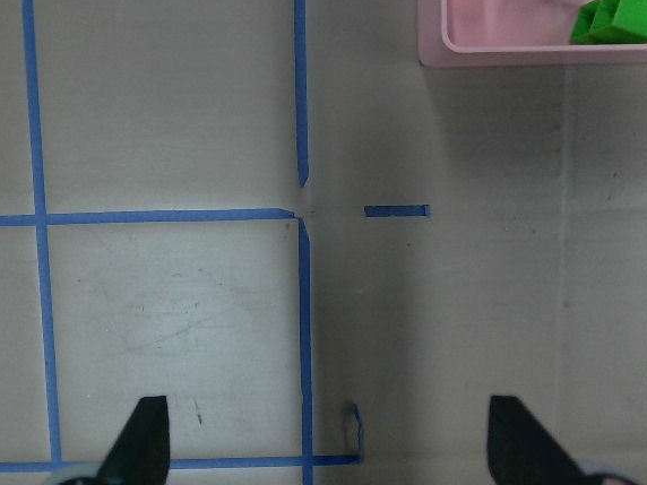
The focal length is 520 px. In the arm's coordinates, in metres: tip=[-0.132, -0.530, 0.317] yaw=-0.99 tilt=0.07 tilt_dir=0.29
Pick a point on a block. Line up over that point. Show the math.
Block: pixel (617, 18)
Spot straight below the gripper: (301, 260)
Offset right in the picture ≈ 0.244 m
Offset up in the picture ≈ 0.191 m
Picture right, in the arm's axes = (cos(yaw), sin(yaw)) = (cos(-0.99), sin(-0.99)) = (0.549, -0.836)
Picture up, in the arm's axes = (-sin(yaw), cos(yaw)) = (0.836, 0.549)
Move = offset right × picture right + offset up × picture up = 0.244 × (0.549, -0.836) + 0.191 × (0.836, 0.549) = (0.294, -0.099) m
New position = tip + move = (-0.132, -0.530) + (0.294, -0.099) = (0.162, -0.629) m
Length of the move = √(0.294² + (-0.099)²) = 0.310 m
Lined up before the move (within 0.02 m)? 0.310 ≥ 0.02, so no
